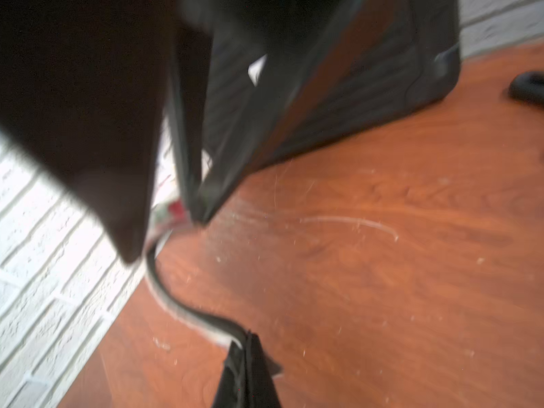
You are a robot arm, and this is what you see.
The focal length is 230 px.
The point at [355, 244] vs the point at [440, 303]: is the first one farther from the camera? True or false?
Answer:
True.
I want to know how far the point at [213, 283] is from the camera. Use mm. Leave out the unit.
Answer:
337
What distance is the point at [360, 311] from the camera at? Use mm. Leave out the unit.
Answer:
218
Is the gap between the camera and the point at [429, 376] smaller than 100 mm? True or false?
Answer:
False.
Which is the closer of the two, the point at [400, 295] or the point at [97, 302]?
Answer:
point at [400, 295]
